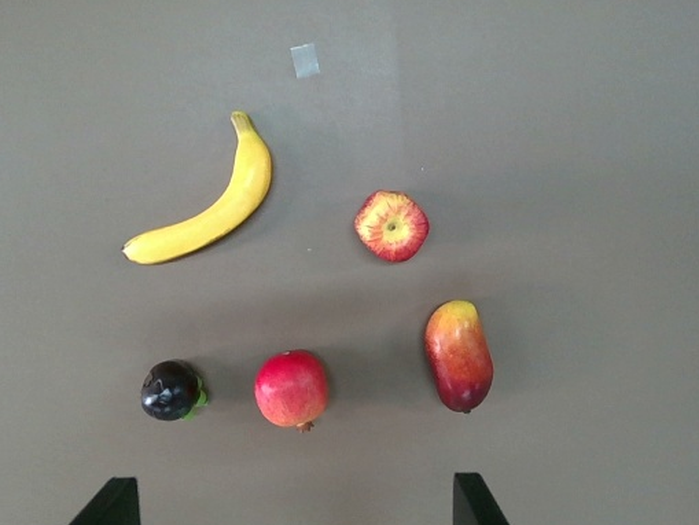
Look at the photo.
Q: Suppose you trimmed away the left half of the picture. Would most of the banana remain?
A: No
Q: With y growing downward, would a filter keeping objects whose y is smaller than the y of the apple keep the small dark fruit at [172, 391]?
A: No
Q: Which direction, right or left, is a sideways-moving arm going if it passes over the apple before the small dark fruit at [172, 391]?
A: Left
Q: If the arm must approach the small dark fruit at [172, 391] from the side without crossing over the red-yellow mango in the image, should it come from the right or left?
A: Left
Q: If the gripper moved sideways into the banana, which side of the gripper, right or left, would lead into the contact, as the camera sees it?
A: Left
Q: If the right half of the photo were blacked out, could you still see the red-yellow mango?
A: No
